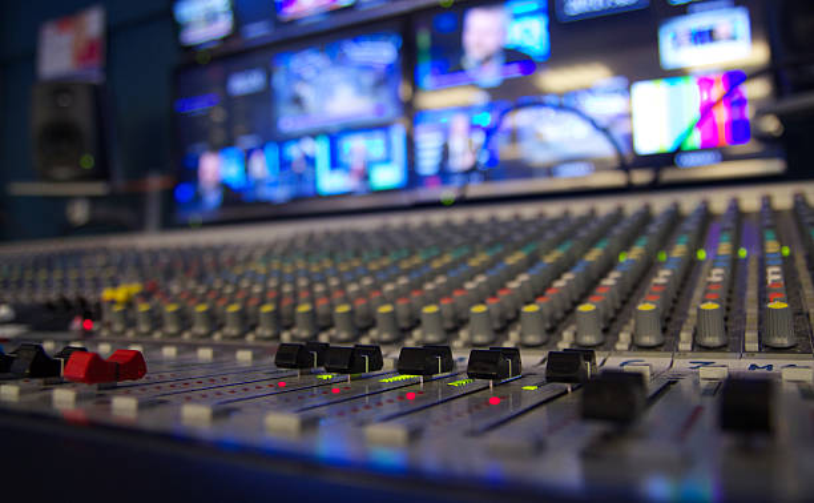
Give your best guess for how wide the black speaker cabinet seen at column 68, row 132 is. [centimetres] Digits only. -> 21
